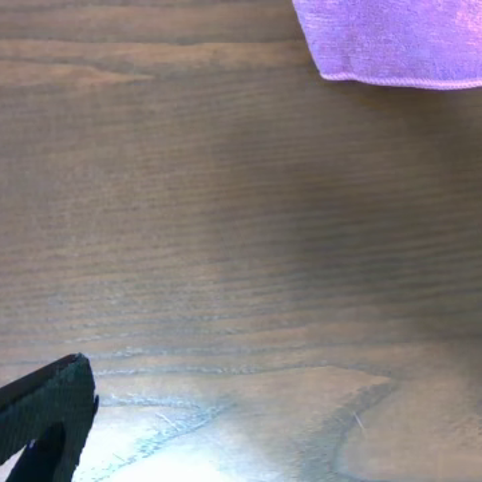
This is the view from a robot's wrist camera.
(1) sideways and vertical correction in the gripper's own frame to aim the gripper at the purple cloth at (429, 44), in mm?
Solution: You'd move 68 mm to the right and 70 mm up.
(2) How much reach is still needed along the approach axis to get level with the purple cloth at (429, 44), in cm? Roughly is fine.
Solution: Looks like 19 cm.
